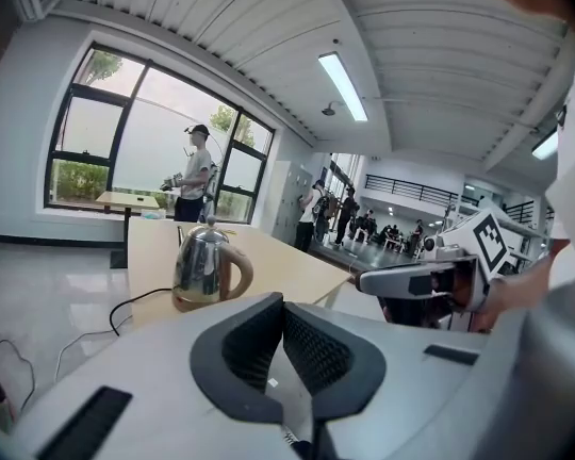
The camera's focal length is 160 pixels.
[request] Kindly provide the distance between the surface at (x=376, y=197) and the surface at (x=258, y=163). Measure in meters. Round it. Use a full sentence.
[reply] From the surface at (x=376, y=197) to the surface at (x=258, y=163) it is 5.0m.
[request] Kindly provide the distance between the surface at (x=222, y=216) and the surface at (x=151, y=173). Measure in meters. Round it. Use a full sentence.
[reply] From the surface at (x=222, y=216) to the surface at (x=151, y=173) it is 1.5m.
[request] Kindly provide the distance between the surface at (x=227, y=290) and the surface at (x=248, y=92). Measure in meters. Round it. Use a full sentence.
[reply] From the surface at (x=227, y=290) to the surface at (x=248, y=92) it is 2.9m.
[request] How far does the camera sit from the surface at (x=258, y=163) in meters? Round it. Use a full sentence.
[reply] Looking through the camera, the surface at (x=258, y=163) is about 3.2m away.
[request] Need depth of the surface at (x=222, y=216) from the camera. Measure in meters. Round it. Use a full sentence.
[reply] From the look of it, the surface at (x=222, y=216) is 3.0m from the camera.
